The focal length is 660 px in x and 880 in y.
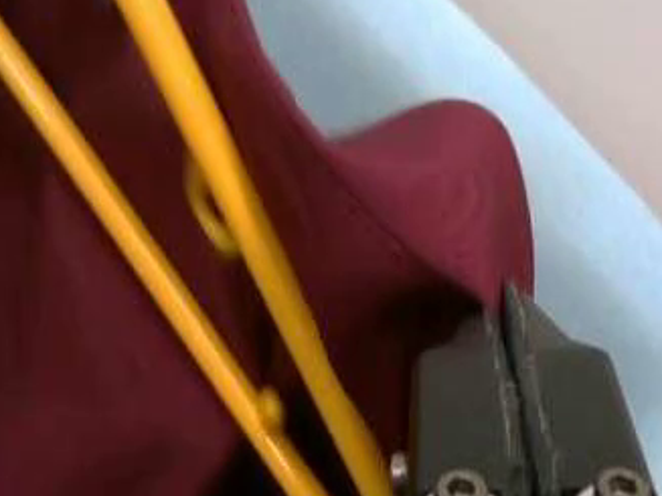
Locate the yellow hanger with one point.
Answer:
(223,185)

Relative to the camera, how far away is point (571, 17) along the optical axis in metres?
0.572

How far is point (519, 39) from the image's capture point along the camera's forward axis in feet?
1.972

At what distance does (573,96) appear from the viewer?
58.8 cm

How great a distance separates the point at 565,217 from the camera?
51.6 centimetres

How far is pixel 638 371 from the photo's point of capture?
484mm

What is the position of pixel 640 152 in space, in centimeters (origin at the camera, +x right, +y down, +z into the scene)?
(28.0, -6.6, 56.8)

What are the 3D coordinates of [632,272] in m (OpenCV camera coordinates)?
(0.244, 0.013, 0.504)

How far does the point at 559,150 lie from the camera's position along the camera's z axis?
1.758 feet

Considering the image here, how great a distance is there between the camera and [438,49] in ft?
1.842

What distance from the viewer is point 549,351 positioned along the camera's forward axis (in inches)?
4.52

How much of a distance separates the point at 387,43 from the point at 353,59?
0.101 feet
